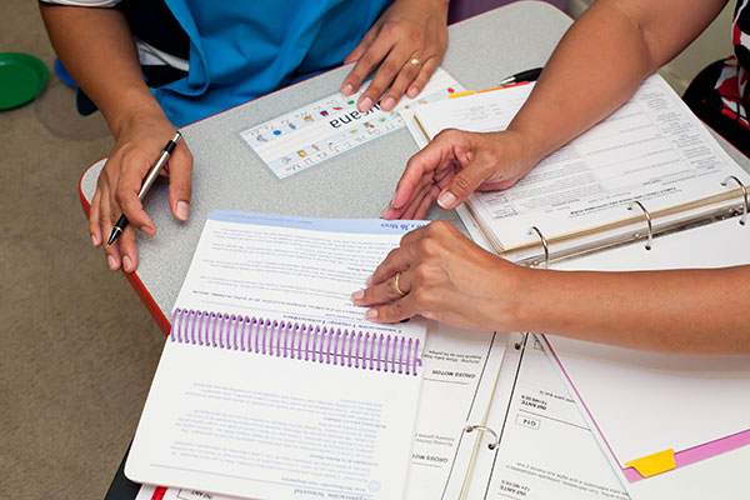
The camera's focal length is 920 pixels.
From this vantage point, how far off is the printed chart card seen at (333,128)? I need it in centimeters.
93.0 cm

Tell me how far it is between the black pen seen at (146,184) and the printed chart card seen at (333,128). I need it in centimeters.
19.8 cm

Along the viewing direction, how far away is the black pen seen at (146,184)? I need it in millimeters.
848 mm

